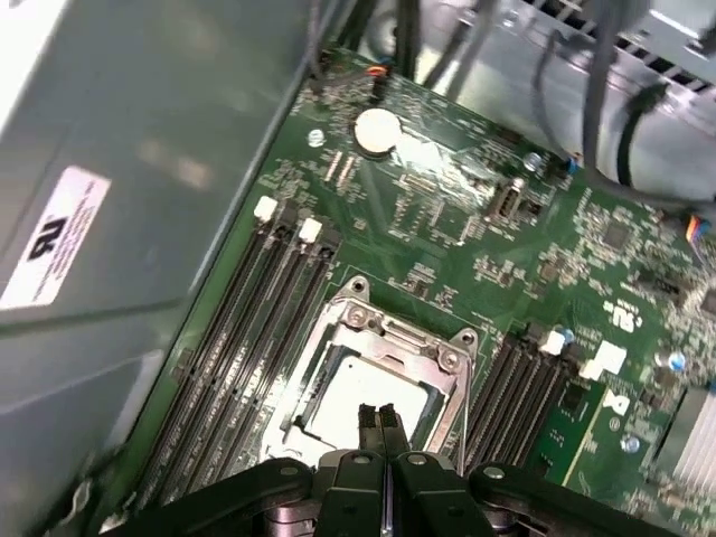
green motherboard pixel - column 446, row 213
